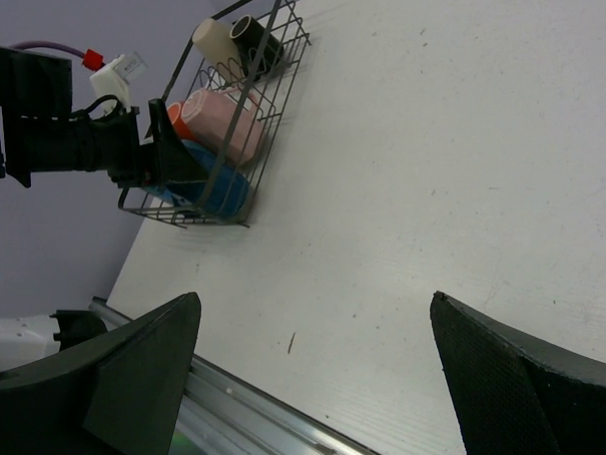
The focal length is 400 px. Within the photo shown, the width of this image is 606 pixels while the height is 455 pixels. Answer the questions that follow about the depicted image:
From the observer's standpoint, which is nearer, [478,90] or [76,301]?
[478,90]

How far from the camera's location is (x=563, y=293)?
1.017 feet

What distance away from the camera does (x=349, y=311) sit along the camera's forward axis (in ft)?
1.423

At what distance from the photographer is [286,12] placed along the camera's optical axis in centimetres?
80.9

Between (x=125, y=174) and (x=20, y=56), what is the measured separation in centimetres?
14.6

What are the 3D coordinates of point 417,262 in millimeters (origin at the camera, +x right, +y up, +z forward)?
(119, -36, 405)

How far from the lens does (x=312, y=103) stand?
63.0 cm

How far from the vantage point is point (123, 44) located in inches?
32.60

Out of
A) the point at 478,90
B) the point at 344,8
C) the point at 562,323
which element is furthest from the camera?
the point at 344,8

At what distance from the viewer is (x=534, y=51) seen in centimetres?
41.5

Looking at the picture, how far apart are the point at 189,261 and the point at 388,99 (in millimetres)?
408

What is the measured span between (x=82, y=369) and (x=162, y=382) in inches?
1.52

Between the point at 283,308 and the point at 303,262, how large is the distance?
6.3 cm

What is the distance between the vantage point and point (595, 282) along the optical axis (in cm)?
30.0

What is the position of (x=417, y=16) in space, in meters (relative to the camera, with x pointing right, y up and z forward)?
(0.162, 0.299, 0.556)

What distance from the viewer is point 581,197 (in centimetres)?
32.9

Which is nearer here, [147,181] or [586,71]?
[586,71]

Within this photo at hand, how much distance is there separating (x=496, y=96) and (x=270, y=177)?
33.4 cm

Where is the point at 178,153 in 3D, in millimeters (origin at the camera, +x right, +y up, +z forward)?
(-151, 89, 486)

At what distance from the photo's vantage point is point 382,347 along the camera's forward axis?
392mm

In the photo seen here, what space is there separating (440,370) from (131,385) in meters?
0.317

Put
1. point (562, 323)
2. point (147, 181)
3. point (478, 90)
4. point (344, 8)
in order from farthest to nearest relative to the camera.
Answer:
point (344, 8)
point (147, 181)
point (478, 90)
point (562, 323)

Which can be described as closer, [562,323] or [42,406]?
[42,406]
